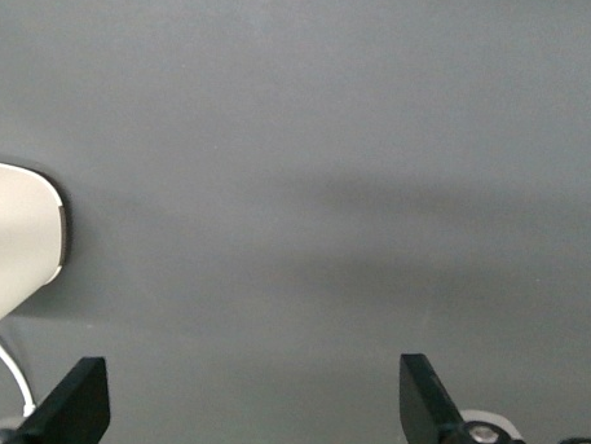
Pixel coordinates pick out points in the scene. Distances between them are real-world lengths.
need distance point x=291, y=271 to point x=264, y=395 The distance separating point x=291, y=271 and point x=264, y=395 is roughly 0.164 meters.
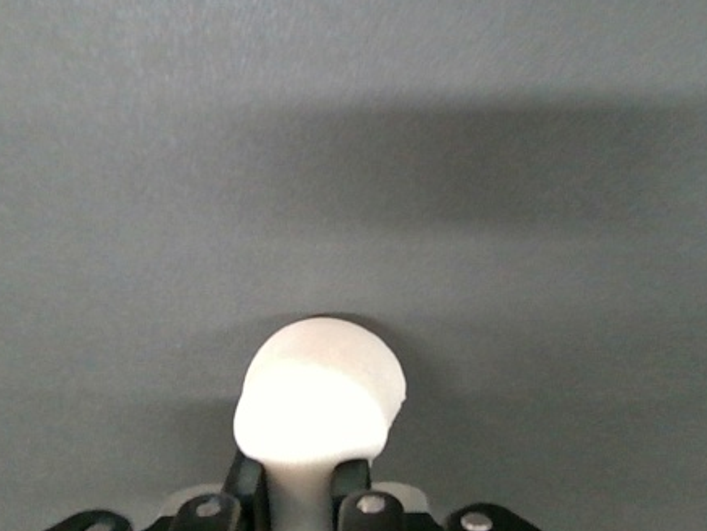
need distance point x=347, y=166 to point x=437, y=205 The distance separating point x=347, y=166 and point x=437, y=205 is roughly 0.024 meters.
